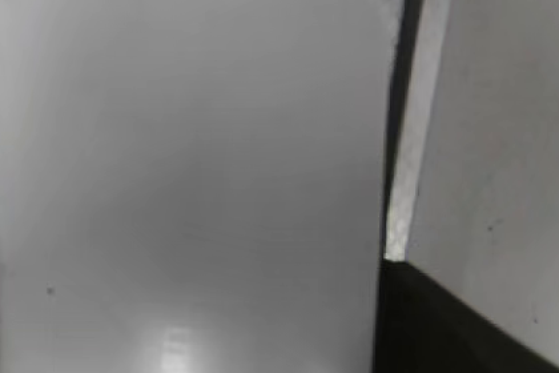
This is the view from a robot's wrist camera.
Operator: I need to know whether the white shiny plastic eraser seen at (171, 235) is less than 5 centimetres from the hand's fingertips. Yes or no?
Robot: yes
